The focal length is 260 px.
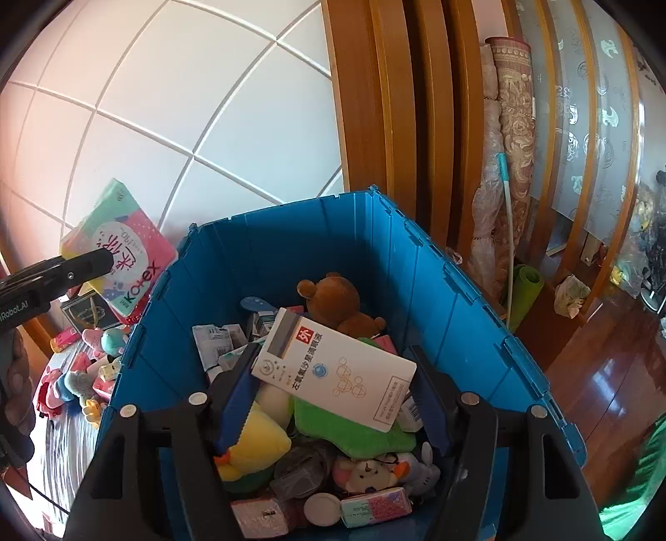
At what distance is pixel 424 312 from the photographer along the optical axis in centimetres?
34.3

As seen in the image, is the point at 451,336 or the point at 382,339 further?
the point at 382,339

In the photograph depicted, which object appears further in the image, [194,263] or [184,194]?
[184,194]

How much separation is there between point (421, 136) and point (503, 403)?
2.423ft

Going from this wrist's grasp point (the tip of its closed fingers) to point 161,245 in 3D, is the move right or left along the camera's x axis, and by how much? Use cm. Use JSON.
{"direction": "left", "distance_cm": 13.3}

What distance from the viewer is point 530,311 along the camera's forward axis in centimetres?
103.7

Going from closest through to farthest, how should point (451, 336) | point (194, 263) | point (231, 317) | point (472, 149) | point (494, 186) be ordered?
point (451, 336) < point (194, 263) < point (231, 317) < point (472, 149) < point (494, 186)

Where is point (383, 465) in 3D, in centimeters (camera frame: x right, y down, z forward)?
(6.6, 23.7, 26.5)

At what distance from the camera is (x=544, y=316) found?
3.088 ft

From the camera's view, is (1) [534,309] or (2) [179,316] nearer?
(2) [179,316]

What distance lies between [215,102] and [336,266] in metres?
0.59

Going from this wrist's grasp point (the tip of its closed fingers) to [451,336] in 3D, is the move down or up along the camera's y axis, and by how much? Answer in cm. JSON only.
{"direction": "down", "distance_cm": 2.8}

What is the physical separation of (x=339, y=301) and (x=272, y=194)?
18.08 inches

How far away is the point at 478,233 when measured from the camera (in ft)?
3.01

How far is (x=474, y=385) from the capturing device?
0.23 m

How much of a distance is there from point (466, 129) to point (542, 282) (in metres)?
0.80

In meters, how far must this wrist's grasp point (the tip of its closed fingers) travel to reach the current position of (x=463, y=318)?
0.18

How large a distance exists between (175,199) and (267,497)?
0.81 meters

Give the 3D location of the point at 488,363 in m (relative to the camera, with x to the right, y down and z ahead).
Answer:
(0.151, 0.078, 0.208)

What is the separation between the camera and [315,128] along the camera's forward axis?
683 millimetres

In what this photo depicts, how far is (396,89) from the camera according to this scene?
0.53 meters

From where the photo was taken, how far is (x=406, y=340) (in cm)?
41.7

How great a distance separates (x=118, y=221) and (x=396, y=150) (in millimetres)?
687

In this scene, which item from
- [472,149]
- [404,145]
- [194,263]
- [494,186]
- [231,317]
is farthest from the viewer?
[494,186]

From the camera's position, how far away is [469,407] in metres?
0.07

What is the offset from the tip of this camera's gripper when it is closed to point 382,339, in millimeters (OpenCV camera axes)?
(94, 71, 345)

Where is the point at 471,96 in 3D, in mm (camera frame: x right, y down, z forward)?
(444, -593, 566)
